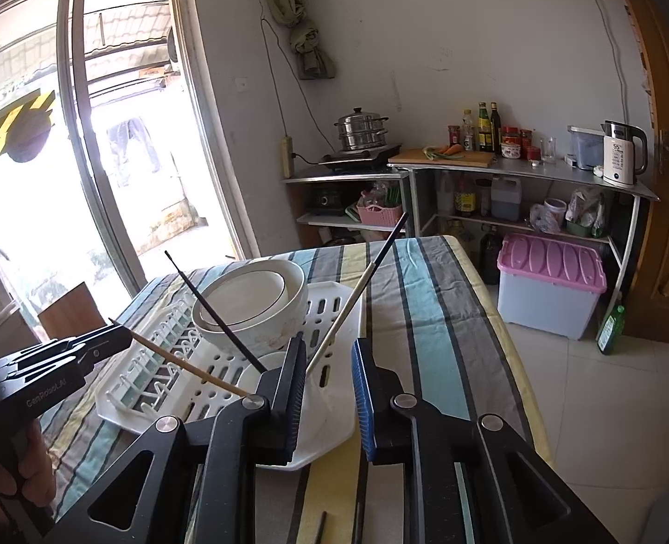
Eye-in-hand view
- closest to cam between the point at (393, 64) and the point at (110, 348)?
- Pretty sure it's the point at (110, 348).
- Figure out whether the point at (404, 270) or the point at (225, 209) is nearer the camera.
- The point at (404, 270) is nearer.
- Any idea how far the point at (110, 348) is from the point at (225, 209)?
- It's about 4.6 ft.
